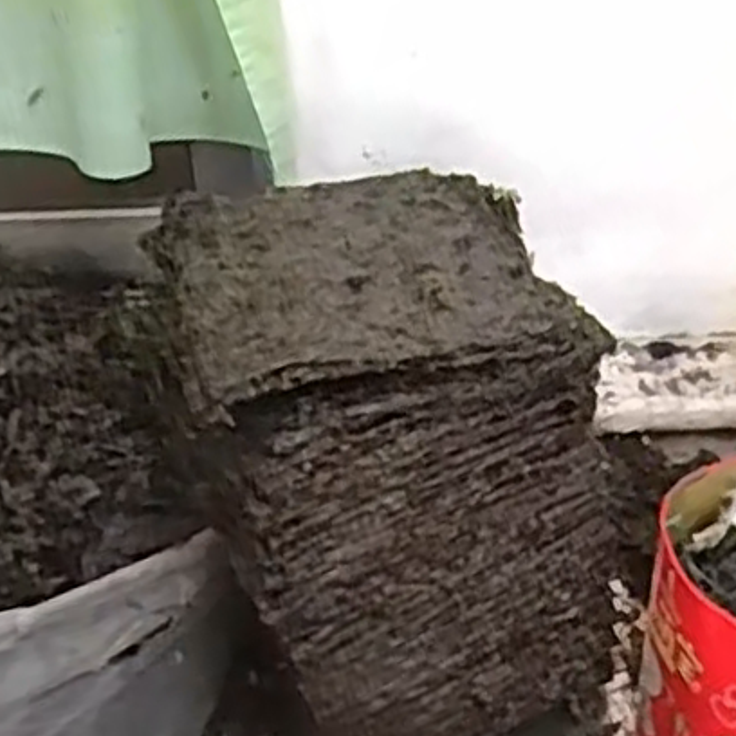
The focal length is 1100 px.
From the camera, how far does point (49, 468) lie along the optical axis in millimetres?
742

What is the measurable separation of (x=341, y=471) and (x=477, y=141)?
509mm

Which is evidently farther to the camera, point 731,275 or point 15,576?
point 731,275

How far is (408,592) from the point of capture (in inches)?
24.61

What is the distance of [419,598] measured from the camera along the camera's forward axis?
0.632m

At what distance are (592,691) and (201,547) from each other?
0.290 meters

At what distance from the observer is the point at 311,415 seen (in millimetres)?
539

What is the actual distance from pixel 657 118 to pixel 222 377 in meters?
0.621

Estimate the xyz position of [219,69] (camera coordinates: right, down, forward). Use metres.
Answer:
(-0.127, -0.255, 0.942)

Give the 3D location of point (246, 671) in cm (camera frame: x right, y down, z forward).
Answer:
(-8.7, 22.0, 82.7)

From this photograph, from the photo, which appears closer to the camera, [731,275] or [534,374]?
[534,374]

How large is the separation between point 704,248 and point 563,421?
1.676 ft

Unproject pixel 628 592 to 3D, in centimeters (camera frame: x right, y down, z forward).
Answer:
(21.0, 18.0, 88.5)

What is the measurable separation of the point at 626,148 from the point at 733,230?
0.131 m

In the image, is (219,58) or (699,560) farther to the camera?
(219,58)

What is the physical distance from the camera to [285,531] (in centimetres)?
55.6

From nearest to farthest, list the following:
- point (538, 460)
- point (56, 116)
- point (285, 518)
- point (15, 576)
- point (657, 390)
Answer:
point (285, 518), point (538, 460), point (15, 576), point (56, 116), point (657, 390)

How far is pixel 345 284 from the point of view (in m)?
0.605

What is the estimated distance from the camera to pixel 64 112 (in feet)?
2.953

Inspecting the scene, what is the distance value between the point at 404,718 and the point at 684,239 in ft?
1.863

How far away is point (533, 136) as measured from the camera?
99.2 centimetres

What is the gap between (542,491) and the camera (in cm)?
63.0

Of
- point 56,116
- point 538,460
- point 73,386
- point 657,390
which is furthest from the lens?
point 657,390
